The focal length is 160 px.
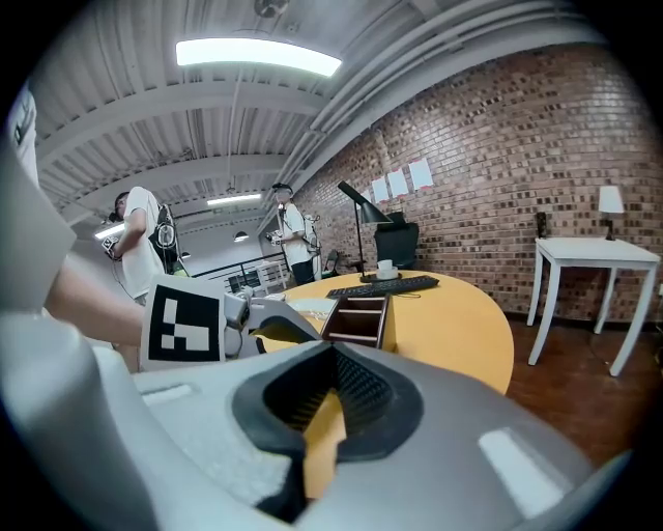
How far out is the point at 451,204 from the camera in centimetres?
126.0

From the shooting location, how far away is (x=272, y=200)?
14.081 ft

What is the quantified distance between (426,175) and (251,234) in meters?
4.939

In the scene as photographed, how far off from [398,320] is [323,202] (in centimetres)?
285.1

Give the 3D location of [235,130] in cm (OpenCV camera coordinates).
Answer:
(-149.0, -204.1, 173.2)

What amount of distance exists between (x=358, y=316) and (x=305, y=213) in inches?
140.45

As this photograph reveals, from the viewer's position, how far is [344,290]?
665mm

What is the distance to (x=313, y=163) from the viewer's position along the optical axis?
2.782 m

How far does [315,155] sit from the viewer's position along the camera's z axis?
2.661 metres

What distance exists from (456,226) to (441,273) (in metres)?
0.522

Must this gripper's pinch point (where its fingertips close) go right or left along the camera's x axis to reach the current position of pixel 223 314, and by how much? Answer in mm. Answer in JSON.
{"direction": "left", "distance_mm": 88}

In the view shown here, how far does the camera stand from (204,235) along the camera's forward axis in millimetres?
3950

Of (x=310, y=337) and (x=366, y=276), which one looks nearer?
(x=310, y=337)

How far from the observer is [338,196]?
2.532 meters

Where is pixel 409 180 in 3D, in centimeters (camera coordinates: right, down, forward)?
(85.7, -92.1, 153.2)

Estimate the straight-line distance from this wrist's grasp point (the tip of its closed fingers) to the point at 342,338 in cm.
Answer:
14.9

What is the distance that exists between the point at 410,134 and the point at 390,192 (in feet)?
2.351

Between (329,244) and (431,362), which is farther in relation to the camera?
(329,244)

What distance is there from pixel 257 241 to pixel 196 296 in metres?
5.339

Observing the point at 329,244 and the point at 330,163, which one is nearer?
the point at 330,163

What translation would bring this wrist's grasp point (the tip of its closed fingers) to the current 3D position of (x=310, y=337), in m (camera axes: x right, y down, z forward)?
(-0.024, 0.047, 0.092)

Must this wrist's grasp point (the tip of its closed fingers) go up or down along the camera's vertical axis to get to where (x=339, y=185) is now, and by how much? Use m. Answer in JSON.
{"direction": "up", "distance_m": 0.445}

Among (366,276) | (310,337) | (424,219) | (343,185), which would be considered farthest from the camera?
(424,219)

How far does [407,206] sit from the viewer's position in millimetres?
1651

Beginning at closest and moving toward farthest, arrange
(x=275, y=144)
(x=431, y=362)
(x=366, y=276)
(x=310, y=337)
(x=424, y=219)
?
(x=310, y=337) < (x=431, y=362) < (x=366, y=276) < (x=424, y=219) < (x=275, y=144)

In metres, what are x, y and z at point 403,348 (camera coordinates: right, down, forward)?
(0.146, 0.177, 0.285)

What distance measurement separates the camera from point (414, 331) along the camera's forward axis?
33.1cm
